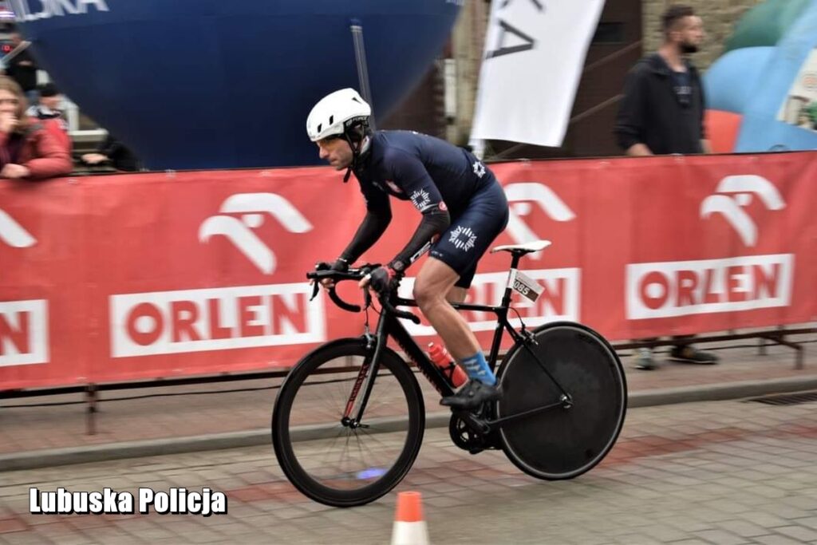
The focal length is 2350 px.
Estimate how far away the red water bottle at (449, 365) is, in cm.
1157.0
